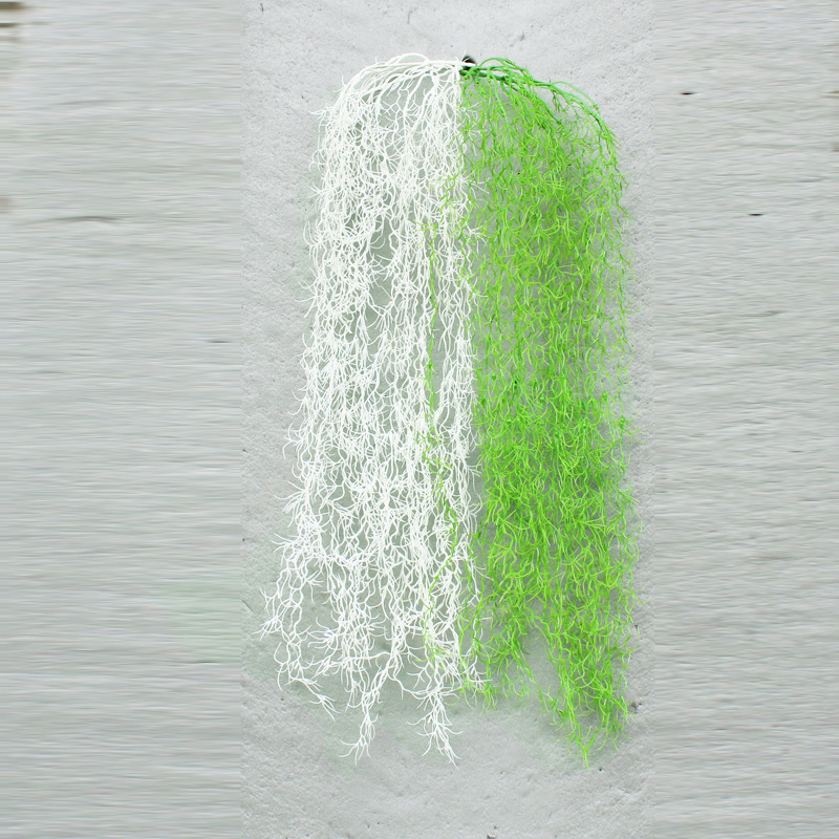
Can you estimate how long the green plastic grass at pixel x=547, y=400 is?
[A] 156 centimeters
[B] 85 centimeters
B
Estimate how far from the lens the white foliage strand is.
[A] 79 centimeters
[B] 249 centimeters
[C] 44 centimeters
[D] 140 centimeters
D
What's the actual width across the wall-mounted plant bundle?
[A] 39 centimeters
[B] 18 centimeters
A
Can the hand, opened 50 centimeters, get around the white foliage strand?
[A] Yes
[B] No
A
Can you tell how far the wall-mounted plant bundle is from the camera?
[A] 71 centimeters
[B] 141 centimeters
B
